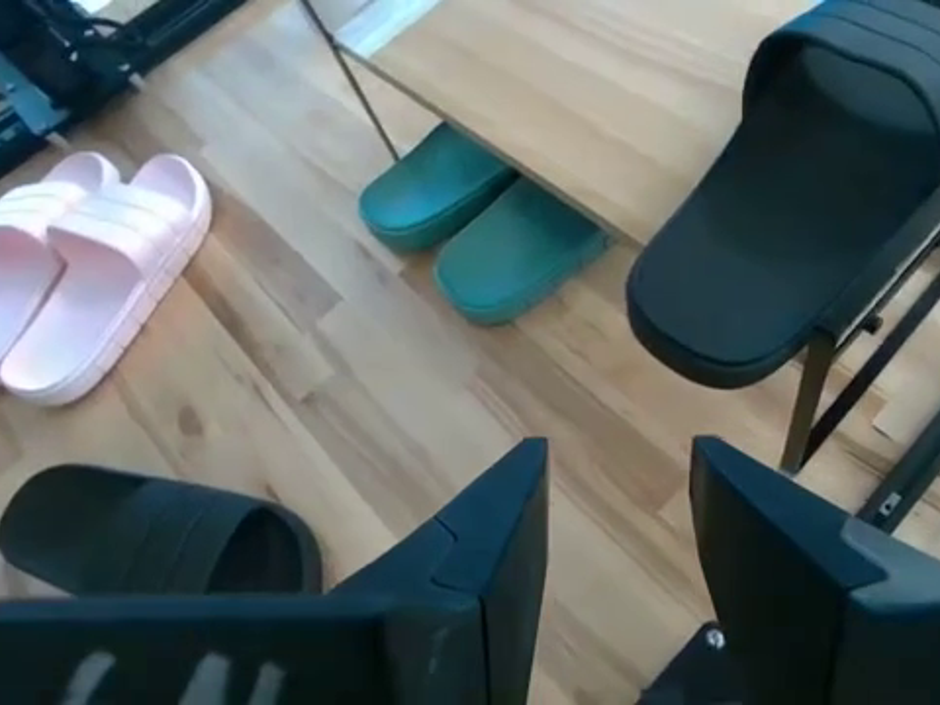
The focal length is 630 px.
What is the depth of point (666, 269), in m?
0.276
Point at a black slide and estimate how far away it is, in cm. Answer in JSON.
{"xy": [882, 75], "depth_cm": 27.8}
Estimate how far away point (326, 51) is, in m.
0.668
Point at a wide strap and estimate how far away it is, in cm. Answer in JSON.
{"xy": [903, 38], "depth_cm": 26.6}
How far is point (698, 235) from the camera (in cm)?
28.0
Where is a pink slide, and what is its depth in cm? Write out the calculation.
Pixel: (126, 237)
Edge pixels: (12, 392), (181, 156)
Apparent size = sqrt((181 - 12)^2 + (392 - 156)^2) = 290 px
Physical size: about 24.8 cm
Distance = focal length * physical size / apparent size = 630 * 24.8 / 290 = 53.9 cm
